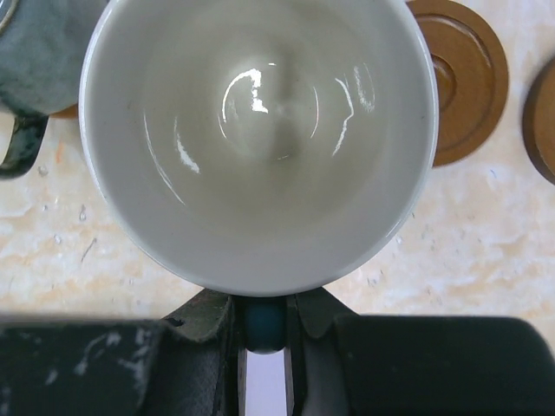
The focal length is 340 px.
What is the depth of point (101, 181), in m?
0.089
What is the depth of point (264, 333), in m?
0.100
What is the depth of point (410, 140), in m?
0.097
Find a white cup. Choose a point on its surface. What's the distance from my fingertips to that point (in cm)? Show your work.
Where the fingertips would meet: pixel (268, 257), depth ≈ 14.9 cm
White cup: pixel (199, 100), depth ≈ 12.4 cm
Forward = object depth - fingertip depth = 12.4 - 14.9 = -2.5 cm
Right of the fingertips ≈ -2.5 cm
Down from the fingertips ≈ -6.1 cm
Distance = sqrt(forward^2 + right^2 + down^2) = sqrt((-2.5)^2 + (-2.5)^2 + (-6.1)^2) = 7.1 cm
